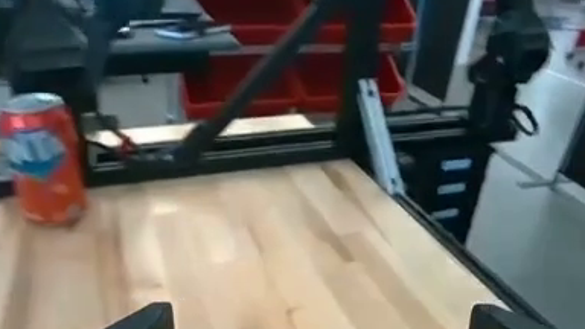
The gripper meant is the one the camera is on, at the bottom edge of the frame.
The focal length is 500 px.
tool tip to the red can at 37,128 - 43 centimetres
